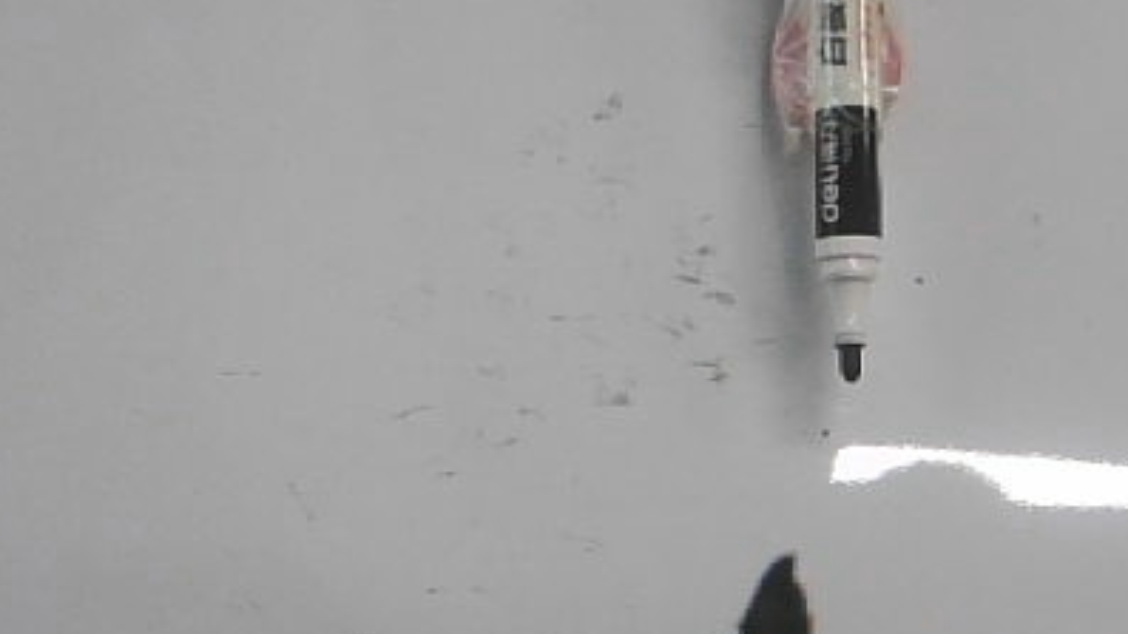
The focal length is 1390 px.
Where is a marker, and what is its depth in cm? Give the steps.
Position in the image: (836, 55)
Opposite edges: (777, 96), (887, 96)
Span in pixels = 887 - 777 = 110 px
Actual span ≈ 2.5 cm
Distance = focal length · actual span / span in pixels = 1390 · 2.5 / 110 = 31.6 cm
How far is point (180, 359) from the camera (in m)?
0.319
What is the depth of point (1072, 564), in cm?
31.9
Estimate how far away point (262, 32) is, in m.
0.323
